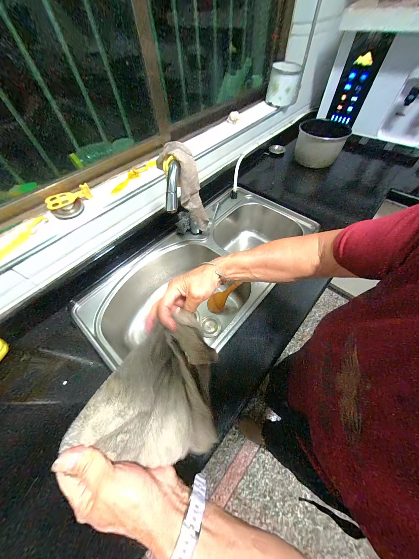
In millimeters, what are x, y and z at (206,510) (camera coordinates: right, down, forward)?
(-3, 256, 214)

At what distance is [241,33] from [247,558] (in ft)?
4.410

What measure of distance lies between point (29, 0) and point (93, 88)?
166 mm

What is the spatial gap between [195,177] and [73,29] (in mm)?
477

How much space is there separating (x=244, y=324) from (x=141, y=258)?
42.7cm

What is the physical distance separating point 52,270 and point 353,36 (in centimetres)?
137.9

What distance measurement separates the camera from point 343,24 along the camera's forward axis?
2.362 feet

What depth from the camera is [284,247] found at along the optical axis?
0.348m

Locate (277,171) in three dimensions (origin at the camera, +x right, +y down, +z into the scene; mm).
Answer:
(348, -553, 983)

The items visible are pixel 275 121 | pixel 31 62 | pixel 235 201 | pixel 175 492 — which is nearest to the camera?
pixel 175 492

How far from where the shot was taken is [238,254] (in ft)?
1.147

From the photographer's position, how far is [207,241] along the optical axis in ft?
2.401

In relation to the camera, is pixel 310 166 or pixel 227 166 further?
pixel 310 166

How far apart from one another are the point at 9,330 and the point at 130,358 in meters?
0.527

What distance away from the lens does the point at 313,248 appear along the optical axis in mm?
338

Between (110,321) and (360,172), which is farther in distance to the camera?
(360,172)

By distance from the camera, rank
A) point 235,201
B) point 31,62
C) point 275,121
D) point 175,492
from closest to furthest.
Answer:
1. point 175,492
2. point 31,62
3. point 235,201
4. point 275,121

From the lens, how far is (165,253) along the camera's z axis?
0.718 m

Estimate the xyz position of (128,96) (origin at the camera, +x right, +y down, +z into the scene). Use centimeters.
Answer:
(-24.5, -55.4, 58.3)

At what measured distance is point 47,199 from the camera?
534 millimetres

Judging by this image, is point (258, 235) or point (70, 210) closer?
point (70, 210)

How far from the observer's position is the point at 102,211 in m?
0.585

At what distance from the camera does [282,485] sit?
2.900ft
